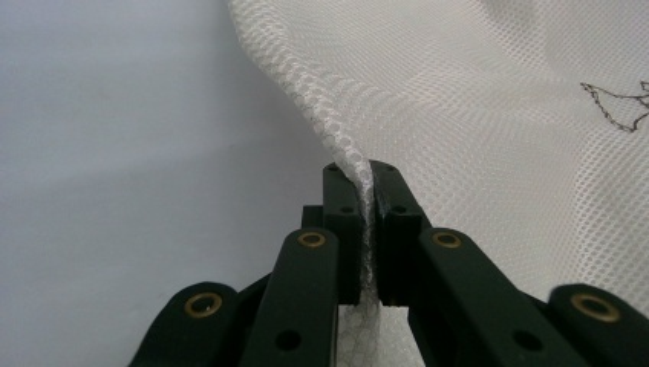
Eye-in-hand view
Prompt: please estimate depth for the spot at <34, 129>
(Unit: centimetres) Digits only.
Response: 12.8

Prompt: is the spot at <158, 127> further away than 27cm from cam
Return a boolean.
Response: false

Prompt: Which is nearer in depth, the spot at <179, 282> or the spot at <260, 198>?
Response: spot at <179, 282>

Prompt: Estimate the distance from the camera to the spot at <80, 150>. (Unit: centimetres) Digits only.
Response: 13.1

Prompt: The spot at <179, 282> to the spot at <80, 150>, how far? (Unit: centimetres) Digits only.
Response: 6.6

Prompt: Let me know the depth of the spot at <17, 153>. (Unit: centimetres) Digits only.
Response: 12.3

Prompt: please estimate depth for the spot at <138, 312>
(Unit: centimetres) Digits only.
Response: 12.1

